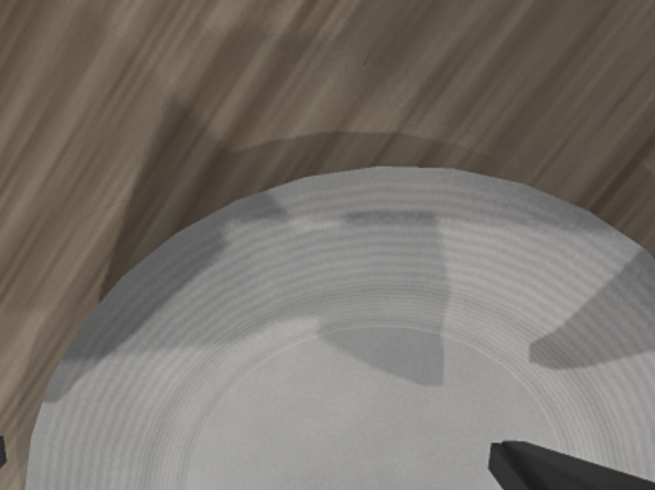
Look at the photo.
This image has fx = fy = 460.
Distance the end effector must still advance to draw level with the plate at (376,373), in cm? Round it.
I'd say 2 cm.

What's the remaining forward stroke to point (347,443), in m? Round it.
Around 0.02 m to go.

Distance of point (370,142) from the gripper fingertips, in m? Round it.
approx 0.08 m

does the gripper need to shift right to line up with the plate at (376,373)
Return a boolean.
True

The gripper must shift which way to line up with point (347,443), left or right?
Right!

